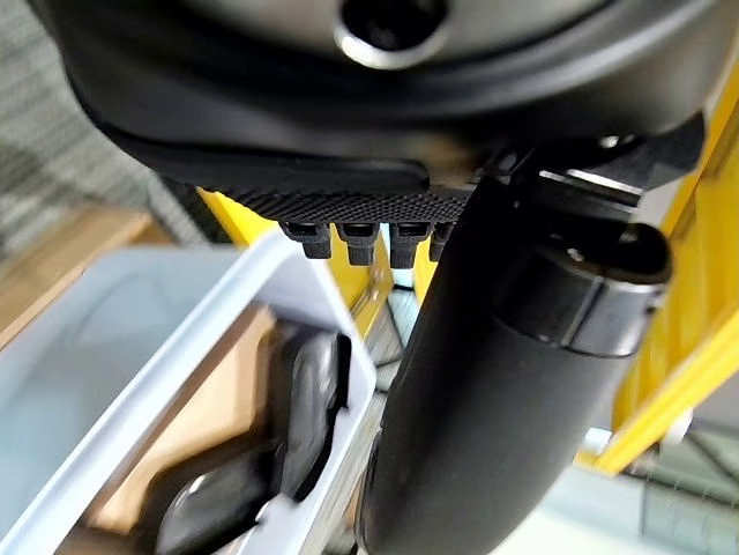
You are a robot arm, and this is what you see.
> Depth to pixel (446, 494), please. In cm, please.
Its depth is about 7.8 centimeters.
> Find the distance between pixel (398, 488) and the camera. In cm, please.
Estimated at 8.5 centimeters.
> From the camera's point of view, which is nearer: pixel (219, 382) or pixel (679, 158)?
That would be pixel (679, 158).
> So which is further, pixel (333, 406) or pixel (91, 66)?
Pixel (333, 406) is further.
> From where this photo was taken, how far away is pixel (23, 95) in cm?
Looks like 51.6 centimeters.
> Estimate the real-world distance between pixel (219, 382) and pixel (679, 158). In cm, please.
About 50.9 centimeters apart.
